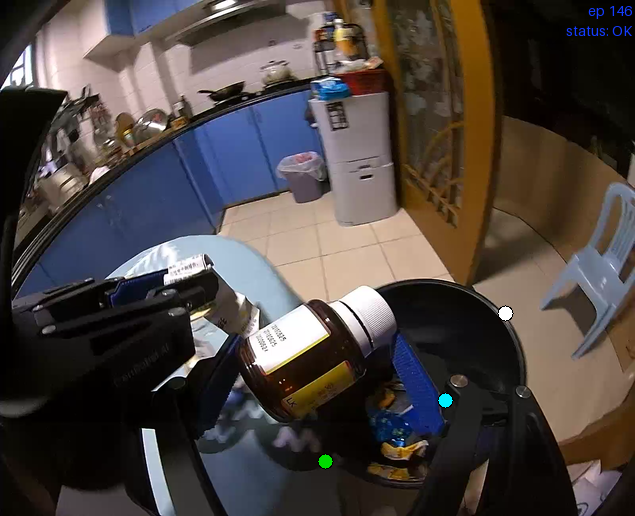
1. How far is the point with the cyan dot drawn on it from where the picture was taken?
About 6.3 centimetres.
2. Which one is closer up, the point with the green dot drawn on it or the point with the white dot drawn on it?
The point with the green dot drawn on it.
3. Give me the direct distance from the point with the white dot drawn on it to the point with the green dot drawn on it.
About 89.1 centimetres.
